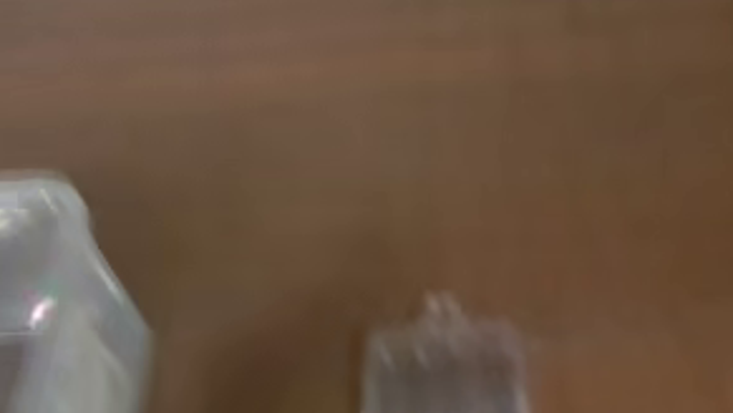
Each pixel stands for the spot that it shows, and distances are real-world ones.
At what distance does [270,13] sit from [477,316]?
0.273m

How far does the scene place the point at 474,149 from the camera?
46.5 centimetres

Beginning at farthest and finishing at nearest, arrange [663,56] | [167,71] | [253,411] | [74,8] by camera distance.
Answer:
[74,8], [167,71], [663,56], [253,411]

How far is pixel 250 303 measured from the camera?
16.82 inches

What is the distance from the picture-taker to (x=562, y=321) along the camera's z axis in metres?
0.386

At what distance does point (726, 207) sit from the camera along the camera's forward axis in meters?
0.409

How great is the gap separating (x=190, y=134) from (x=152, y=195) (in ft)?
0.150

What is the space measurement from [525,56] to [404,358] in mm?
218

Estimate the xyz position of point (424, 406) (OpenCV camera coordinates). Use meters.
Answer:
(0.027, 0.091, 0.371)

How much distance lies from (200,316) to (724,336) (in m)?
0.258

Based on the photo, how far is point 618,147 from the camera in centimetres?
44.8

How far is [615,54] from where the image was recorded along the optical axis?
495 millimetres

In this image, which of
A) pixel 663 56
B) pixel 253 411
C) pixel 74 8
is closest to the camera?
pixel 253 411

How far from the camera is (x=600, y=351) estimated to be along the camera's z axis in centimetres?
37.3

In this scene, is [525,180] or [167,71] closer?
[525,180]

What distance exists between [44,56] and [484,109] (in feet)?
0.939

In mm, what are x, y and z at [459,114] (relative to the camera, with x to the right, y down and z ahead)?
(56, -54, 484)

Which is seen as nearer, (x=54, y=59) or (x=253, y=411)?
(x=253, y=411)

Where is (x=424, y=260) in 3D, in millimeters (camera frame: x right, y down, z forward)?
(31, 28, 424)

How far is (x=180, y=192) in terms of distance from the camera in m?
0.482

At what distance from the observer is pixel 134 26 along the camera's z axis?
0.581m

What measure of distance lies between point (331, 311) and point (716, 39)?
0.293 meters
